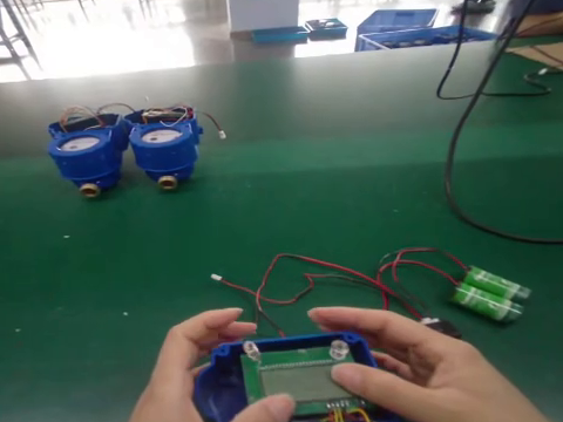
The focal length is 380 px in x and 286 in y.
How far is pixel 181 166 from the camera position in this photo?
1.654 feet

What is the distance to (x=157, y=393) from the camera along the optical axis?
0.197 meters

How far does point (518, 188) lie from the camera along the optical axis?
0.527 m

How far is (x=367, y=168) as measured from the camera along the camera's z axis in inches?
22.56

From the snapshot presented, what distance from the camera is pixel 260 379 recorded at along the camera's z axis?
0.227 meters

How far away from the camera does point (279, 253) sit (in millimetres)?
422

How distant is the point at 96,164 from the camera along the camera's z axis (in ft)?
1.525

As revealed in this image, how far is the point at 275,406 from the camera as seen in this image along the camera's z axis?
204 mm

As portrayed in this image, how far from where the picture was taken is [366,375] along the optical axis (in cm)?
21.8
